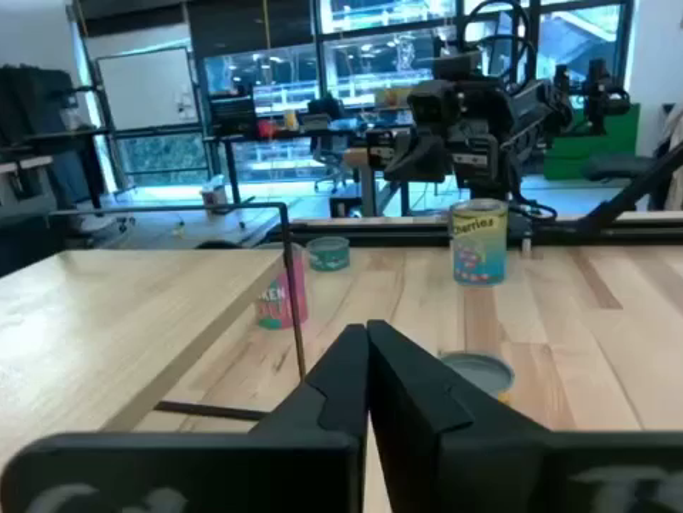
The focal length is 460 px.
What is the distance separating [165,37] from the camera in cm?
449.9

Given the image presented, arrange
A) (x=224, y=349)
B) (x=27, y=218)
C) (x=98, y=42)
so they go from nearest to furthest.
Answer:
(x=224, y=349) < (x=27, y=218) < (x=98, y=42)

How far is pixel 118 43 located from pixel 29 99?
3.841ft

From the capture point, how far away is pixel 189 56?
4.547 metres

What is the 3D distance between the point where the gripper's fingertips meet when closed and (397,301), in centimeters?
47.0

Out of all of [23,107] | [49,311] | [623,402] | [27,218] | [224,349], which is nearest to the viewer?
[49,311]

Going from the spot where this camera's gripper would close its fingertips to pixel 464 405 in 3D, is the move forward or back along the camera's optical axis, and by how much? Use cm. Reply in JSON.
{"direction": "back", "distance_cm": 4.3}

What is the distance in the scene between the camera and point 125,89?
4.766 m

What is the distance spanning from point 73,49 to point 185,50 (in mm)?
1100

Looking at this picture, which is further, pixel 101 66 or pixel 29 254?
pixel 101 66

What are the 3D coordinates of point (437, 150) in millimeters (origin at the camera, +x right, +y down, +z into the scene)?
(116, -129, 567)

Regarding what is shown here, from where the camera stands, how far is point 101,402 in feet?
0.537

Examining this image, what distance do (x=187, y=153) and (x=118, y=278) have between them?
496.3 cm

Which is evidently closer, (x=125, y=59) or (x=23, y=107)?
(x=23, y=107)

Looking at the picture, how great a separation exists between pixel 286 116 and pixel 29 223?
7.459 ft

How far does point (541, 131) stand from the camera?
83.2cm

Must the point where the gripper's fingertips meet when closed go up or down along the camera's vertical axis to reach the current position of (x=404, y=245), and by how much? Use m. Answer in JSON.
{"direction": "up", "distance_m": 0.038}

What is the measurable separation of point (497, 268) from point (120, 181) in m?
5.180

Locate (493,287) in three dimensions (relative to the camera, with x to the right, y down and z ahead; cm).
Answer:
(19.0, 3.9, 59.0)

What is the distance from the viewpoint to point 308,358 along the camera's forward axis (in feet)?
1.511

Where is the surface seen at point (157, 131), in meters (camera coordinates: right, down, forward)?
(-1.964, -1.325, 4.824)

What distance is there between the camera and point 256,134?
4374mm

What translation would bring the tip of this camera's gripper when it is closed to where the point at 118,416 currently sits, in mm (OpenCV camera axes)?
(-84, 37, 49)

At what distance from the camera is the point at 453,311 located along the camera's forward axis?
1.763 feet

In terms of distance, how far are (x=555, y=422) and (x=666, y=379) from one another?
117mm

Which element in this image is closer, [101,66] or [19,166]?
[19,166]

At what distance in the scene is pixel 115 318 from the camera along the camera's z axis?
0.766 feet
